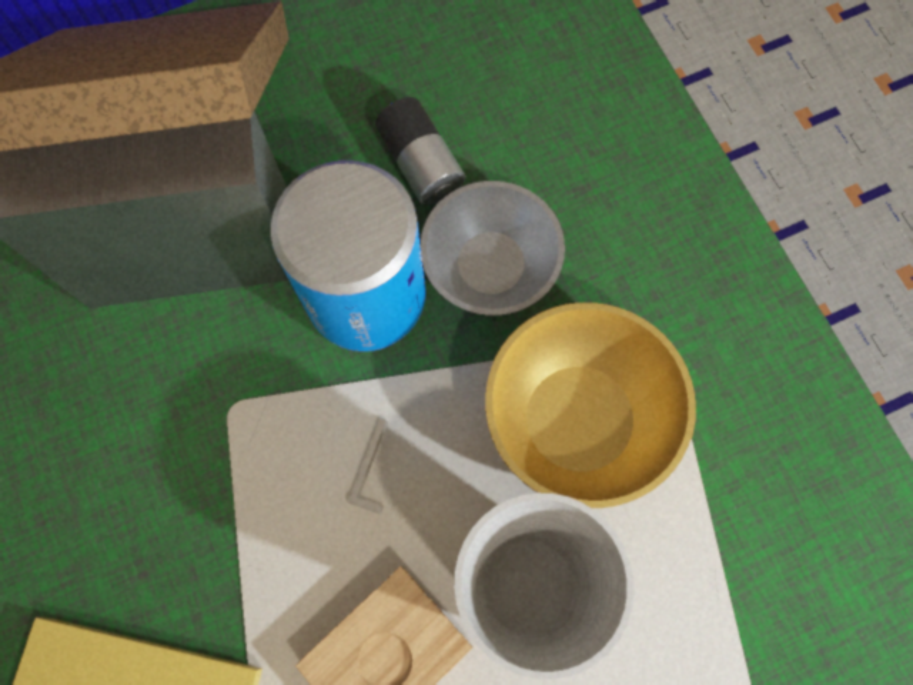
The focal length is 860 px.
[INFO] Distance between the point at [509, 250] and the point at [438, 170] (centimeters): 6.7
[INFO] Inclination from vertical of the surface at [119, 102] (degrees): 45
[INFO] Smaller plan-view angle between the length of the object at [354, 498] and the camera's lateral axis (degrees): 71
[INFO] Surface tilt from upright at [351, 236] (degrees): 90
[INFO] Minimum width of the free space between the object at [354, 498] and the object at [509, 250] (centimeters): 7.9
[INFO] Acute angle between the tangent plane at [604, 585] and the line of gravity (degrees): 7
